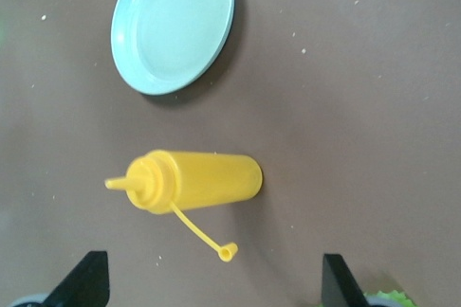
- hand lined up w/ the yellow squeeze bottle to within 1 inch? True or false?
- False
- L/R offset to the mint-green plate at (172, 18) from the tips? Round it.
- 3 inches to the left
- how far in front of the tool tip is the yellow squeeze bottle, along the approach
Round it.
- Around 4 inches
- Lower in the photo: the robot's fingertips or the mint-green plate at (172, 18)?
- The robot's fingertips
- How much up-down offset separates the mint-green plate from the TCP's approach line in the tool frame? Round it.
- 6 inches up
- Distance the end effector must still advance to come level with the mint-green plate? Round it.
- Around 13 inches
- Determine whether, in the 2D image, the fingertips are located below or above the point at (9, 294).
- Above
